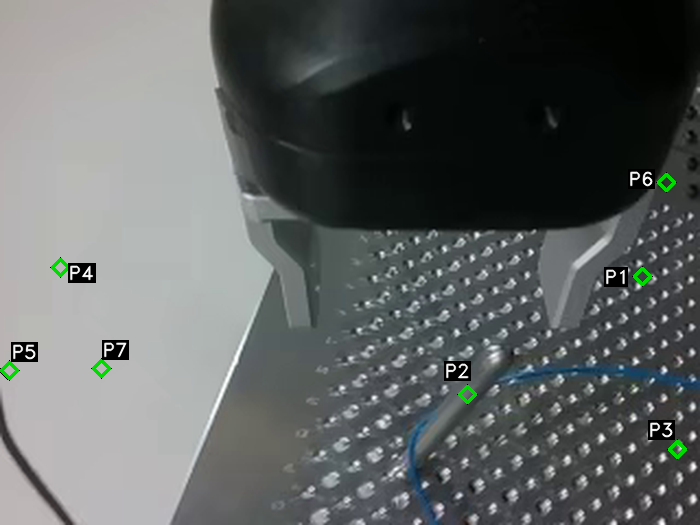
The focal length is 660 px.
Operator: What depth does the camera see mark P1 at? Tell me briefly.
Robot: About 46.7 centimetres from the camera.
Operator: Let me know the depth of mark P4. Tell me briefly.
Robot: 40.7 centimetres or so.
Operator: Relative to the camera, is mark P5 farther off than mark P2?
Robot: yes
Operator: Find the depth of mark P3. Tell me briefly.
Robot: 40.2 centimetres or so.
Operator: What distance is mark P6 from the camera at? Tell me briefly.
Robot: Around 51.9 centimetres.
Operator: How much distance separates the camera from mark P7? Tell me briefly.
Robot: 37.8 centimetres.
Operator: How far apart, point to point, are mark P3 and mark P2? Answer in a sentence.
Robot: I get 21.9 centimetres.
